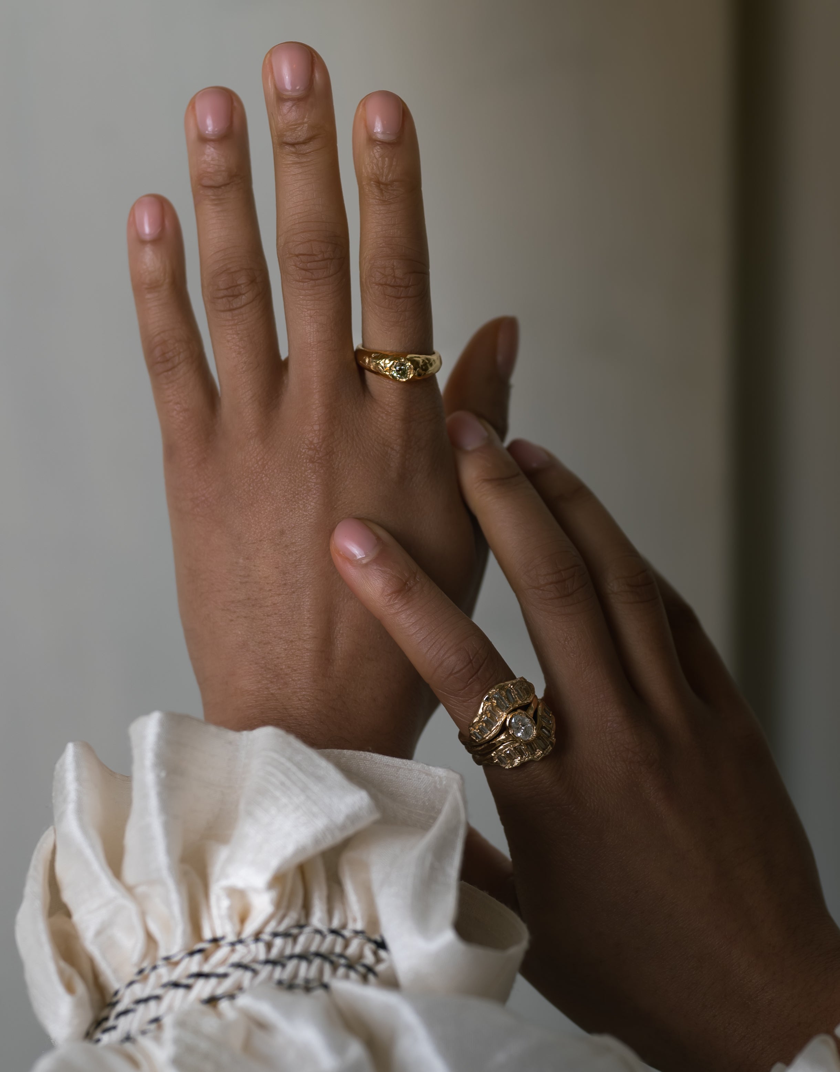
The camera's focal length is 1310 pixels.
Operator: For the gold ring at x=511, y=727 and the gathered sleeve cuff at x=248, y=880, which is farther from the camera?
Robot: gold ring
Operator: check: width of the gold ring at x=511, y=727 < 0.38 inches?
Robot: No.
